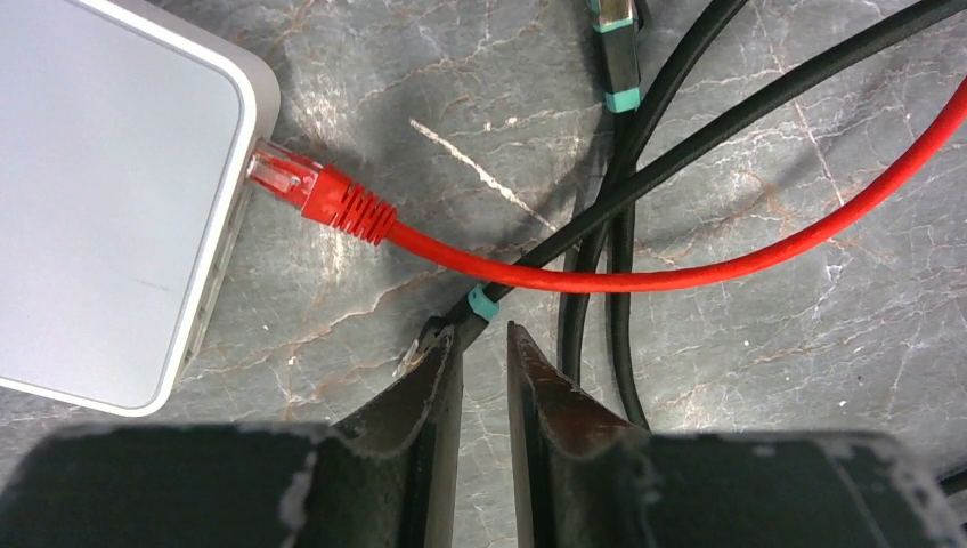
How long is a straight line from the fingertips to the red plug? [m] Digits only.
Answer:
0.060
